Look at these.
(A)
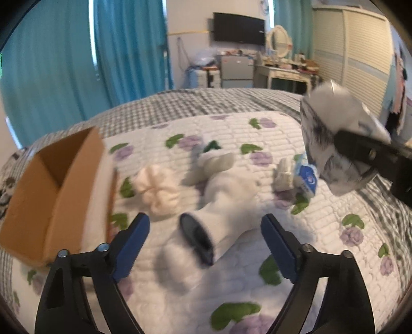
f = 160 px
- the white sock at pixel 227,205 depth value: 165 millimeters
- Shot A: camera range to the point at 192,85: 1678 millimeters
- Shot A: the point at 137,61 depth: 1511 millimeters
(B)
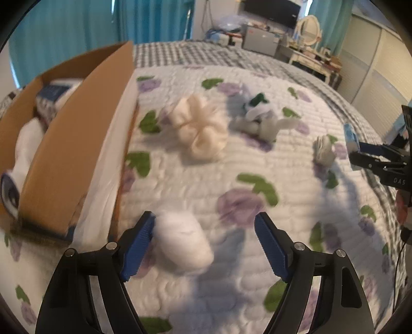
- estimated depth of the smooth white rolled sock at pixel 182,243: 100 millimeters
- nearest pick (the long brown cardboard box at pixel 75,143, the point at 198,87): the long brown cardboard box at pixel 75,143
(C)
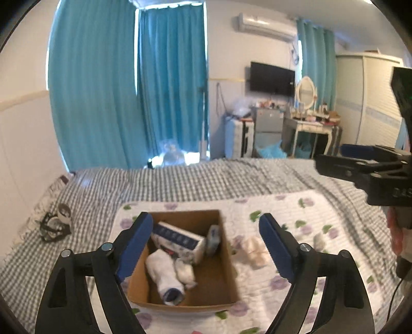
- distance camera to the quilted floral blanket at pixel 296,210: 451 millimeters
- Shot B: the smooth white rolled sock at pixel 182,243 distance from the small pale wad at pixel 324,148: 243 millimeters
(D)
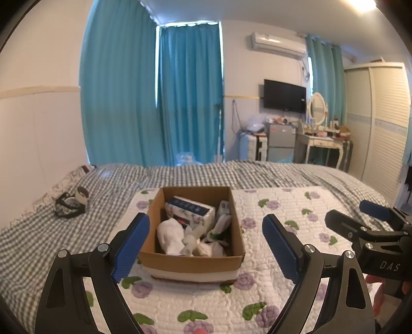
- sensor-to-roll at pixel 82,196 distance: 496 millimeters
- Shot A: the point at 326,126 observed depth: 89 millimeters
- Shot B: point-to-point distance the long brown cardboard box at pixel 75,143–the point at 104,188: 44 millimeters
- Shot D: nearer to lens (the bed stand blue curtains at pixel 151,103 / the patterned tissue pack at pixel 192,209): the patterned tissue pack
